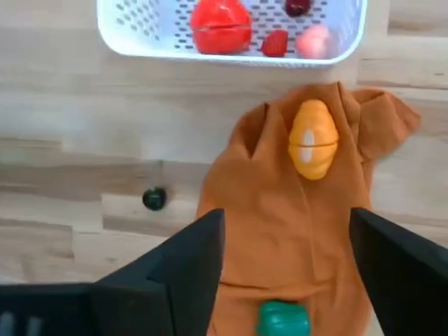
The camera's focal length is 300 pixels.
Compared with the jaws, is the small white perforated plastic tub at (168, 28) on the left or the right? Left.
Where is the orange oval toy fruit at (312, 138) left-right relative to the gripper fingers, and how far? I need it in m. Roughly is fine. Right 0.03 m.
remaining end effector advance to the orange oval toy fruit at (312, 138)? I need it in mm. 158 mm.
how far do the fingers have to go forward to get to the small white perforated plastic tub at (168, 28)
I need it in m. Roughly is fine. 0.23 m.
